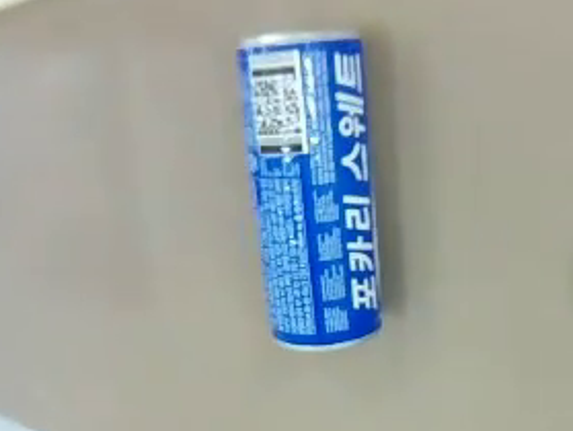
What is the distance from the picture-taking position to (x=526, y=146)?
29.5 centimetres

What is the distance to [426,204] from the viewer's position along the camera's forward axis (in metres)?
0.33

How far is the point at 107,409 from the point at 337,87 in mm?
331

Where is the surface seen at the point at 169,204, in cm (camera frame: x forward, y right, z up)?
(43.1, -6.9, 0.8)

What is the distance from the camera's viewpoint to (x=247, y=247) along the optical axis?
1.319 feet

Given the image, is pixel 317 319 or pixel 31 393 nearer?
pixel 317 319

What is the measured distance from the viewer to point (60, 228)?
1.656 ft

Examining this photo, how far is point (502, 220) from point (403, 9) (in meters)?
0.10

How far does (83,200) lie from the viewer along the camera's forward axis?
1.575 feet

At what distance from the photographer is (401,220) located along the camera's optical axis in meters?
0.34

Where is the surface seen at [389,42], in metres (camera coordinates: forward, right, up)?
(0.323, 0.044, 0.078)

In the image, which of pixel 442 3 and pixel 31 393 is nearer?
pixel 442 3

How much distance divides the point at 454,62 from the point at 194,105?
15.5 centimetres

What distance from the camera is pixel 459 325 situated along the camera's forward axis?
333mm

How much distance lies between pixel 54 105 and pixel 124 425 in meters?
0.23

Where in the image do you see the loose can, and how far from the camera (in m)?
(311, 187), 0.312 m

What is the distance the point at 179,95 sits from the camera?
15.99 inches

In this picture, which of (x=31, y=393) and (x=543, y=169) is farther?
(x=31, y=393)
